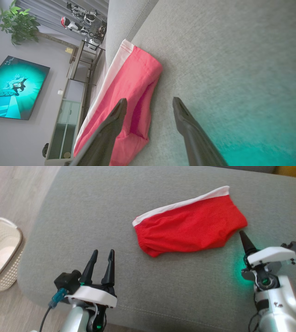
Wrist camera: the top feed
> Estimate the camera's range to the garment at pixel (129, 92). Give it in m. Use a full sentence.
In camera coordinates, the garment at pixel (129, 92) has a depth of 0.150m.
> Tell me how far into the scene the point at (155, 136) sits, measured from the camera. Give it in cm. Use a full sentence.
The point at (155, 136) has a depth from the camera of 12.9cm.
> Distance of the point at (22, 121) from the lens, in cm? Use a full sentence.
The camera is separated from the point at (22, 121) by 174.0cm.
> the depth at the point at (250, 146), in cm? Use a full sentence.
The camera is separated from the point at (250, 146) by 6.6cm.
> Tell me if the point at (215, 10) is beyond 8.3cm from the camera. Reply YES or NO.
YES
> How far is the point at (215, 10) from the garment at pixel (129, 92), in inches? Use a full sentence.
The real-world distance between the point at (215, 10) and the garment at pixel (129, 92) is approximately 5.0in.
